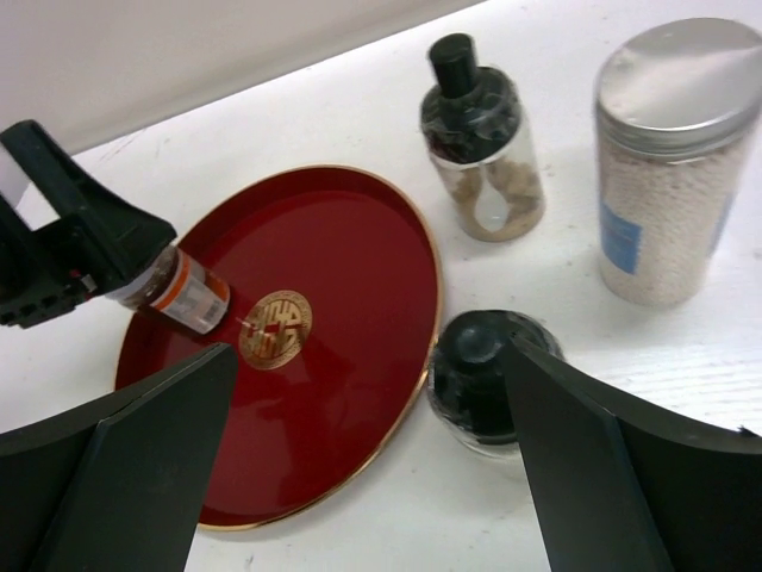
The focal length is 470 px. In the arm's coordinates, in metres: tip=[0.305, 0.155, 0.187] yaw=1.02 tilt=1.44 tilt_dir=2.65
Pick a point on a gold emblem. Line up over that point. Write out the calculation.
Gold emblem: at (275, 329)
Going straight down, the gripper lands at: (428, 403)
Gap right in the image ≈ -0.161 m
Gap up in the image ≈ 0.115 m
Image right, in the arm's axes = (cos(yaw), sin(yaw)) = (cos(1.02), sin(1.02)) = (0.523, 0.852)
Image up, in the arm's axes = (-sin(yaw), cos(yaw)) = (-0.852, 0.523)
Move = gap right * image right + gap up * image up = -0.161 * (0.523, 0.852) + 0.115 * (-0.852, 0.523) = (-0.182, -0.077) m
Target = tip + move = (0.305, 0.155) + (-0.182, -0.077) = (0.123, 0.078) m
Length of the move = sqrt((-0.182)^2 + (-0.077)^2) = 0.198 m
Lined up before moving (within 0.02 m)? 0.198 >= 0.02, so no
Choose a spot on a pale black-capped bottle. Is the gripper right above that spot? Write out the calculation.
Pale black-capped bottle: at (480, 137)
Going straight down, the gripper lands at: (428, 403)
Gap right in the image ≈ 0.038 m
Gap up in the image ≈ 0.148 m
Image right, in the arm's axes = (cos(yaw), sin(yaw)) = (cos(1.02), sin(1.02)) = (0.523, 0.852)
Image up, in the arm's axes = (-sin(yaw), cos(yaw)) = (-0.852, 0.523)
Move = gap right * image right + gap up * image up = 0.038 * (0.523, 0.852) + 0.148 * (-0.852, 0.523) = (-0.106, 0.110) m
Target = tip + move = (0.305, 0.155) + (-0.106, 0.110) = (0.199, 0.265) m
Length of the move = sqrt((-0.106)^2 + 0.110^2) = 0.153 m
Lined up (within 0.02 m)? 0.153 >= 0.02, so no
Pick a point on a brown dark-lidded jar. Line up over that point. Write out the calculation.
Brown dark-lidded jar: at (483, 379)
Going straight down, the gripper lands at: (428, 403)
Gap right in the image ≈ 0.027 m
Gap up in the image ≈ -0.001 m
Image right, in the arm's axes = (cos(yaw), sin(yaw)) = (cos(1.02), sin(1.02)) = (0.523, 0.852)
Image up, in the arm's axes = (-sin(yaw), cos(yaw)) = (-0.852, 0.523)
Move = gap right * image right + gap up * image up = 0.027 * (0.523, 0.852) + (-0.001) * (-0.852, 0.523) = (0.015, 0.022) m
Target = tip + move = (0.305, 0.155) + (0.015, 0.022) = (0.320, 0.177) m
Length of the move = sqrt(0.015^2 + 0.022^2) = 0.027 m
Lined up before moving (within 0.02 m)? 0.027 >= 0.02, so no
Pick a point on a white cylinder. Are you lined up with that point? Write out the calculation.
White cylinder: at (673, 167)
Going straight down, the gripper lands at: (428, 403)
Gap right in the image ≈ 0.110 m
Gap up in the image ≈ 0.071 m
Image right, in the arm's axes = (cos(yaw), sin(yaw)) = (cos(1.02), sin(1.02)) = (0.523, 0.852)
Image up, in the arm's axes = (-sin(yaw), cos(yaw)) = (-0.852, 0.523)
Move = gap right * image right + gap up * image up = 0.110 * (0.523, 0.852) + 0.071 * (-0.852, 0.523) = (-0.003, 0.131) m
Target = tip + move = (0.305, 0.155) + (-0.003, 0.131) = (0.302, 0.286) m
Length of the move = sqrt((-0.003)^2 + 0.131^2) = 0.131 m
Lined up (within 0.02 m)? 0.131 >= 0.02, so no
